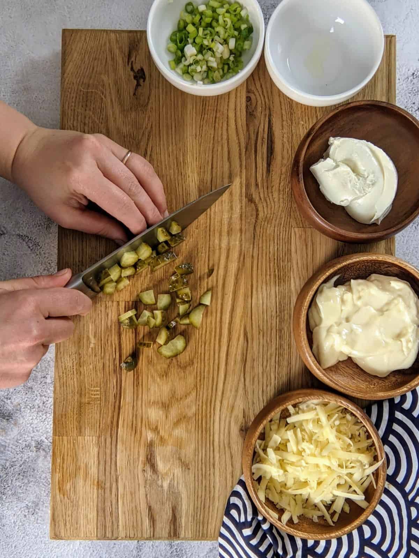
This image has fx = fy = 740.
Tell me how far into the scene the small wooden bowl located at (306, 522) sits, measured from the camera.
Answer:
Around 25.2in.
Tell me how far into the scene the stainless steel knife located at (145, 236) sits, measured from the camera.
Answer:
Around 25.5in.
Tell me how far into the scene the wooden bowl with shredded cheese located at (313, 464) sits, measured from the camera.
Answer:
Around 25.1in.
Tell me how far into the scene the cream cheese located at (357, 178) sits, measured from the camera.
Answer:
Around 24.8in.
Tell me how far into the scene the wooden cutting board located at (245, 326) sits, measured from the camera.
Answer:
Around 26.5in.
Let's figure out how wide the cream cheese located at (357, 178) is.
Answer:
Around 3.2in.
